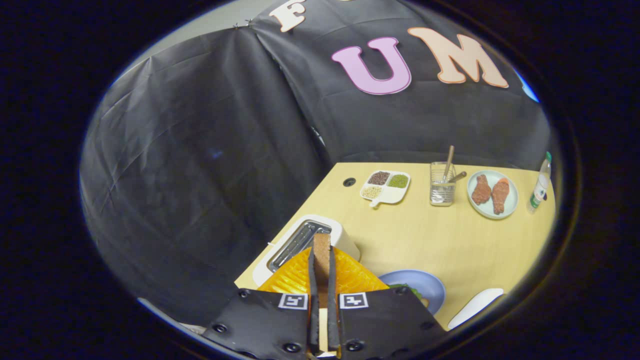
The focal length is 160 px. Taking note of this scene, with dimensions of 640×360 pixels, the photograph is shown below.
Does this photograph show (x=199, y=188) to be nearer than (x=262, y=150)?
Yes

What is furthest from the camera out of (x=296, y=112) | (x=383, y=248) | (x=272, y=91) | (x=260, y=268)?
(x=296, y=112)

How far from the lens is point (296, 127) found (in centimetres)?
85.6

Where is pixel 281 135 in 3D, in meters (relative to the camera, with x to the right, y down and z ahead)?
(-0.226, -0.312, 0.818)

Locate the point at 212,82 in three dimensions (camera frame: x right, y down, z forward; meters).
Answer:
(-0.545, -0.582, 0.493)

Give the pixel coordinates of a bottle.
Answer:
[541, 185]

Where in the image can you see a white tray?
[475, 302]

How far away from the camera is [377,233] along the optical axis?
1.412 feet

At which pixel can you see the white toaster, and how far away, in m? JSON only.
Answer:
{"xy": [345, 235], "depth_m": 0.302}

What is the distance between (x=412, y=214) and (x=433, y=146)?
0.421 meters

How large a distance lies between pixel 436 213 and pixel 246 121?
0.881 m

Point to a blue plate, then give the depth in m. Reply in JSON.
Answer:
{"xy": [424, 288], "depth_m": 0.230}

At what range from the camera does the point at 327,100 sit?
73.6cm

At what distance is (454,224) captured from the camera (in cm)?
32.8

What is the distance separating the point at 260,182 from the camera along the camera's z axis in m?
0.764

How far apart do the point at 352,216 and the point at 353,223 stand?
0.097ft

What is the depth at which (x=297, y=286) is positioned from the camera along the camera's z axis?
3.05 inches

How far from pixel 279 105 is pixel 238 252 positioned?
89.0cm

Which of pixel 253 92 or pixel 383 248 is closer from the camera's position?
pixel 383 248

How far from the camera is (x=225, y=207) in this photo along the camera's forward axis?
2.064ft

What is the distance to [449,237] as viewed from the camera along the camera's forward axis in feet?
1.012
